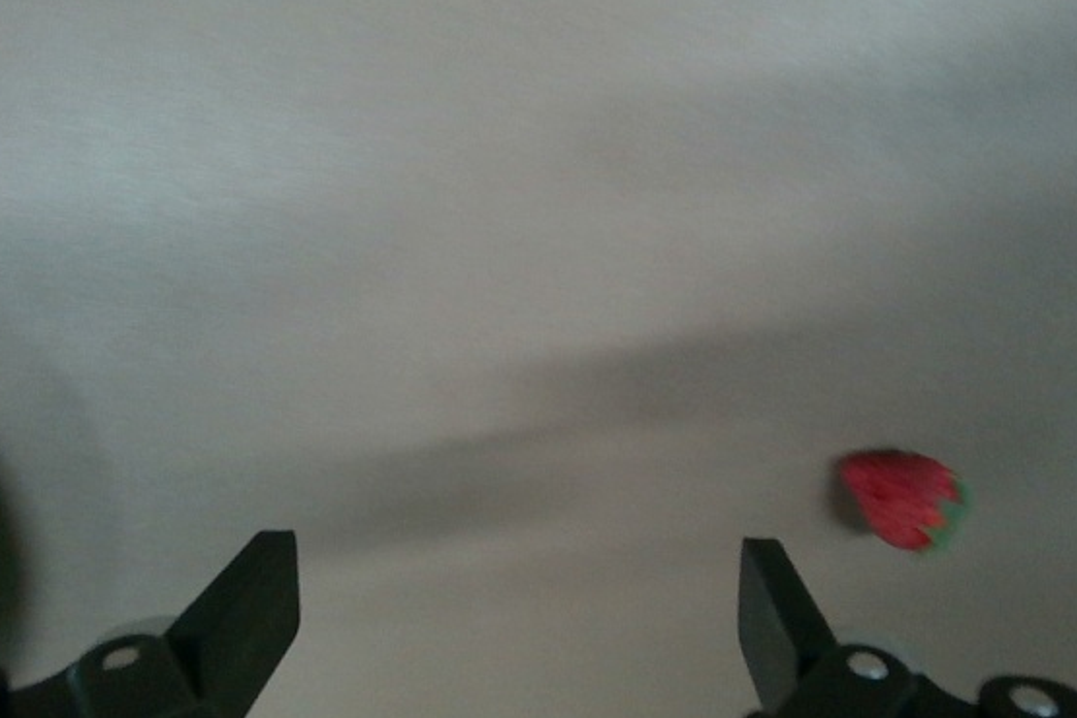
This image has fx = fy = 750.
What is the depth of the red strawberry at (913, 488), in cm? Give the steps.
Real span ≈ 3.0 cm
Edges: (866, 516), (948, 468)
Span in the image = √((948 - 866)² + (516 - 468)²) = 95 px
Depth = focal length · real span / span in the image = 750 · 3.0 / 95 = 23.7 cm
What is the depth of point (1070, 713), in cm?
9.3
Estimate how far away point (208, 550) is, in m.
0.25
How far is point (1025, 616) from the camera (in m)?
0.27
